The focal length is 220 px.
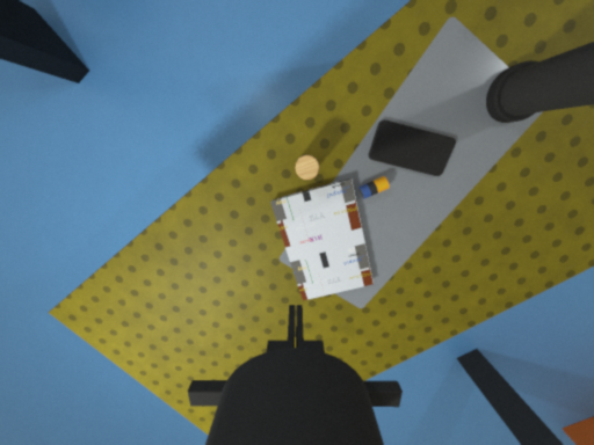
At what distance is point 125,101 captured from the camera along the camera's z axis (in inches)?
46.69

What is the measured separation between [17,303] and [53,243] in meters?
0.645

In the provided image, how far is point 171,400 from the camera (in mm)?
628

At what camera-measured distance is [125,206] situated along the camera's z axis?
136.7 centimetres

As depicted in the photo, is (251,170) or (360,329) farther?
(360,329)

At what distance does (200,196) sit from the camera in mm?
445

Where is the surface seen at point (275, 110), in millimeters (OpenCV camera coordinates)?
(-117, -610, 1186)

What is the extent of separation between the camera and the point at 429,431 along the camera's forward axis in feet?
6.390

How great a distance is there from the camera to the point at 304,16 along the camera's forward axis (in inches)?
41.68

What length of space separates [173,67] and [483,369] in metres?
2.711

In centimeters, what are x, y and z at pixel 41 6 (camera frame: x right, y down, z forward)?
(-125.2, -105.9, 106.6)

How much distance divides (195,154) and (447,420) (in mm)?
2914

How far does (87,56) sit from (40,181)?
80.5 cm

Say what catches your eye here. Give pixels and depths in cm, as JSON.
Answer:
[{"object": "phone", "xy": [411, 147], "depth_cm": 40.1}, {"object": "book", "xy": [324, 239], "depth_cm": 44.8}, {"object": "cylinder", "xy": [306, 167], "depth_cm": 35.3}, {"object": "battery", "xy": [374, 187], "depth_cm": 40.7}]

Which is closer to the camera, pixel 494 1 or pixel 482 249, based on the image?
pixel 494 1

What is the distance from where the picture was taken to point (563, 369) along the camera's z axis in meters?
1.699

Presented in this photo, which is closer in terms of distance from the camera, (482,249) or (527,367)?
(482,249)

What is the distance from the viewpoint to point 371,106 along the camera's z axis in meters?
0.389
